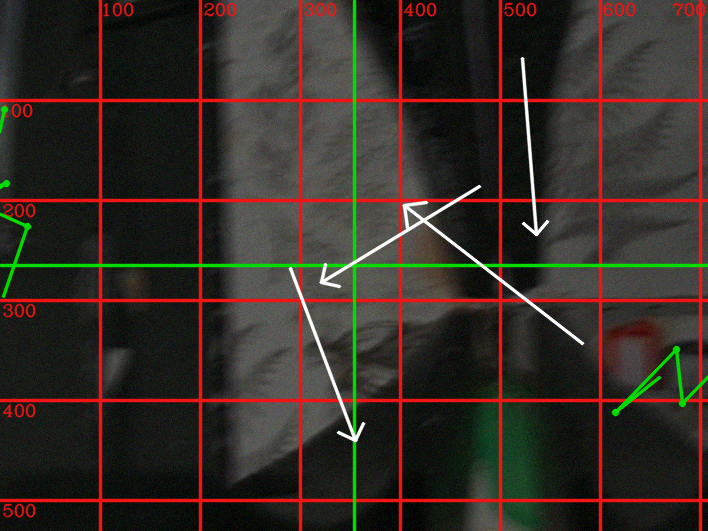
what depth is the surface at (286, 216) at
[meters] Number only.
0.434
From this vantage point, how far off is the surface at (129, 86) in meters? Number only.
0.488
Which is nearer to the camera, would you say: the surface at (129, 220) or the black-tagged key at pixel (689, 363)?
black-tagged key at pixel (689, 363)
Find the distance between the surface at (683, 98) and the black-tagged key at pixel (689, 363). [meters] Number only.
0.130
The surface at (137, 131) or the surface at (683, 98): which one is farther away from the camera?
surface at (137, 131)
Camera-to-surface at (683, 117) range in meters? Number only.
0.381
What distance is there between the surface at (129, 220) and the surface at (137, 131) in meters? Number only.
0.051
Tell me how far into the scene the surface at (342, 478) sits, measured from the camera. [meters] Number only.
0.079
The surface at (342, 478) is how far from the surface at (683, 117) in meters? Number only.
0.351
